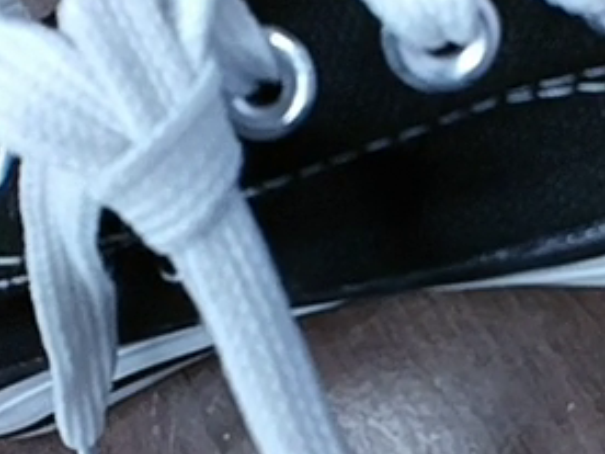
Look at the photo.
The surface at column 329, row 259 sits 8.2 centimetres from the camera.
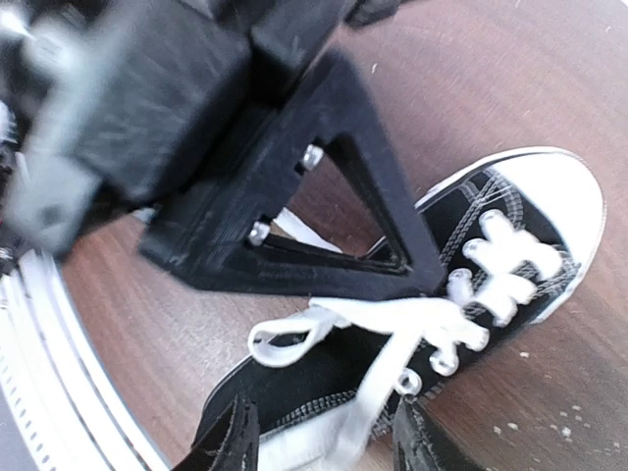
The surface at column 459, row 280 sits 13.6 centimetres from the camera.
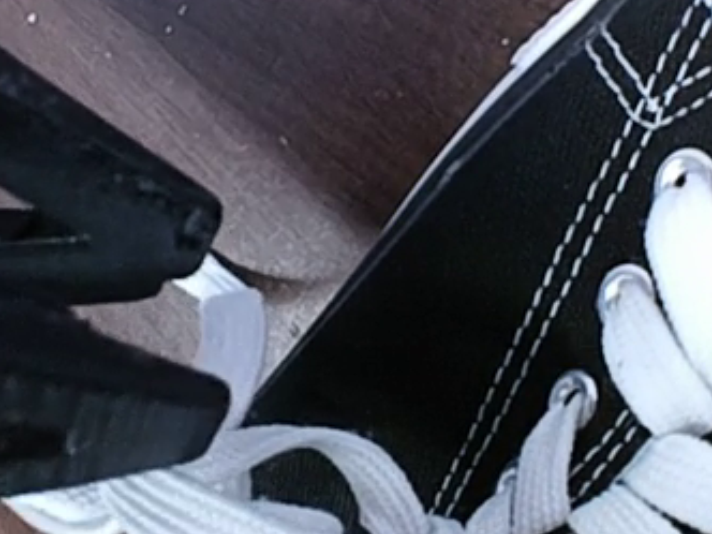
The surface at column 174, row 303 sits 16.7 centimetres from the camera.
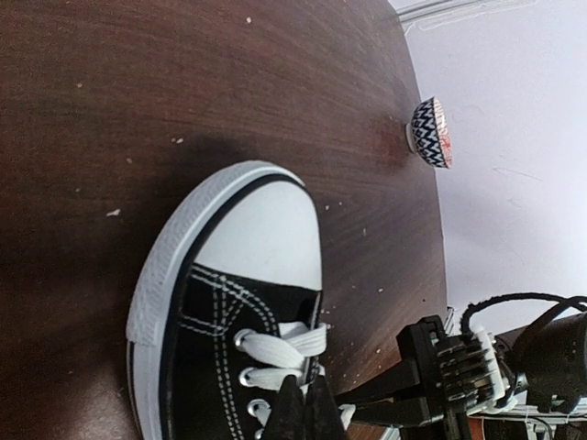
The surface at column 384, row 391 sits 17.4 centimetres from the camera.
